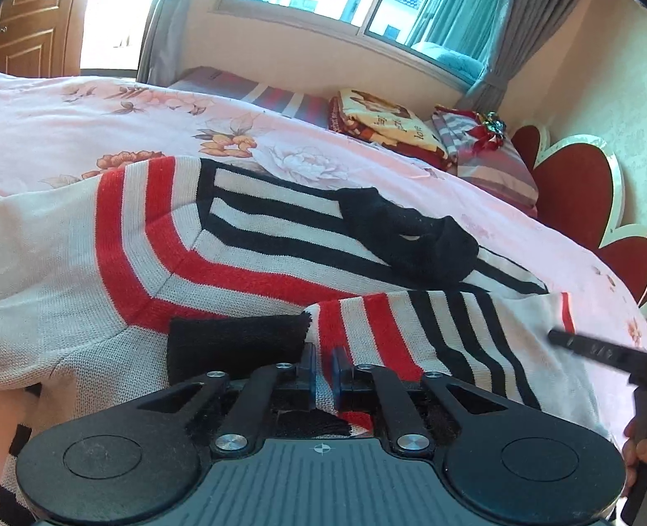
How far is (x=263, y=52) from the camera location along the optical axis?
1410 millimetres

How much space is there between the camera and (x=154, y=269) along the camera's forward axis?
15.8cm

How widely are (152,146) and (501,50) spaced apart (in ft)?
6.210

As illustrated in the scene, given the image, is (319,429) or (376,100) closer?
(319,429)

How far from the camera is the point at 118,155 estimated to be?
23.2 centimetres

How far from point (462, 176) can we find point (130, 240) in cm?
126.1

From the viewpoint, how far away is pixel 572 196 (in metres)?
1.111

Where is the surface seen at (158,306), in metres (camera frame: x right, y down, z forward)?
(-0.086, 0.022, 0.144)

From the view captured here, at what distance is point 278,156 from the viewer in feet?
1.012

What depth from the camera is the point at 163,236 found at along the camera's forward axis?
0.576 feet

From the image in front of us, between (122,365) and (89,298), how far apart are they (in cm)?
4.5

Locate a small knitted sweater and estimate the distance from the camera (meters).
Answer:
[128, 248], 0.160 meters

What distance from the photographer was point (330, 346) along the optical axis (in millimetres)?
166

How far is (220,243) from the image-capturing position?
19.1 centimetres

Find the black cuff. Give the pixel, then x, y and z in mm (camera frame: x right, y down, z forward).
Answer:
[235, 344], at (-40, 37, 135)

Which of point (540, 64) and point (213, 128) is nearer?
point (213, 128)

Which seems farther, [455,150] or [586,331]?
[455,150]

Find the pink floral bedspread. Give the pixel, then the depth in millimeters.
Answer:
[280,136], 342 millimeters

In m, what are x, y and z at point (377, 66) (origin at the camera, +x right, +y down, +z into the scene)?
(0.301, -1.101, 1.469)

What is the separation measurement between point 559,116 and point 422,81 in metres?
0.886
